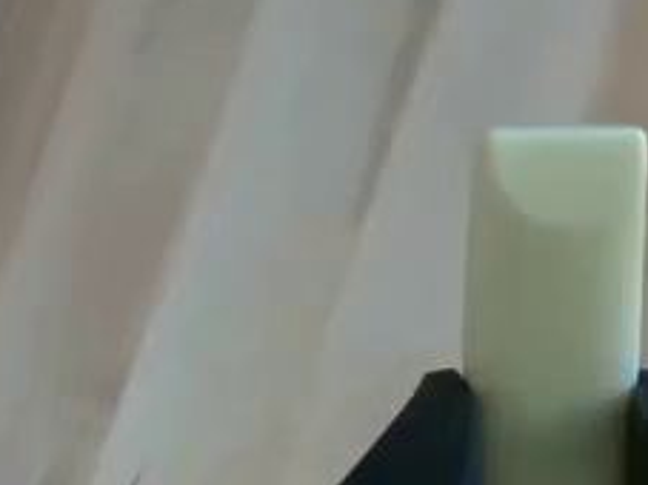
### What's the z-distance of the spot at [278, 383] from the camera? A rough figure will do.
The spot at [278, 383] sits about 24 cm away.

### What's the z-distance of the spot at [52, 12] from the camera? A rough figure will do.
The spot at [52, 12] sits about 27 cm away.

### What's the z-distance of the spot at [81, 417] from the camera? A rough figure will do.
The spot at [81, 417] sits about 25 cm away.

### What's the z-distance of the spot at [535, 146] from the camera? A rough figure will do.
The spot at [535, 146] sits about 9 cm away.

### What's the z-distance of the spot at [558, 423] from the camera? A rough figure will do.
The spot at [558, 423] sits about 9 cm away.

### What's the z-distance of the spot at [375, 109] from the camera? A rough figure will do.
The spot at [375, 109] sits about 24 cm away.

